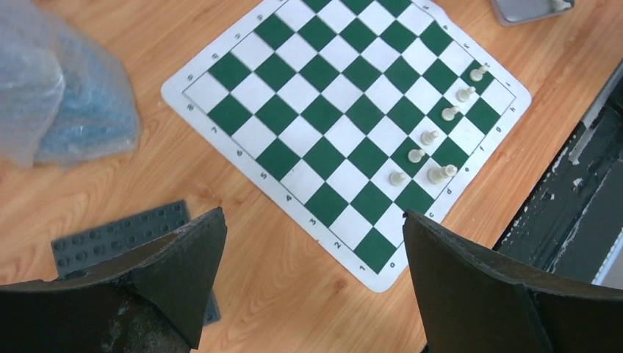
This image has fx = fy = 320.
1. From the camera's point of view, which is nearer: the spot at 147,320 or the spot at 40,40?
the spot at 147,320
2. Say whether the spot at 375,259 sits closer to the lens than the spot at 39,85 does. Write 1 for yes and 0 for no.
0
3. How far away from the viewer does the spot at 217,151 sit?
approx. 34.8 cm
4. Distance of the spot at 164,101 from the lens?
approx. 34.9 cm
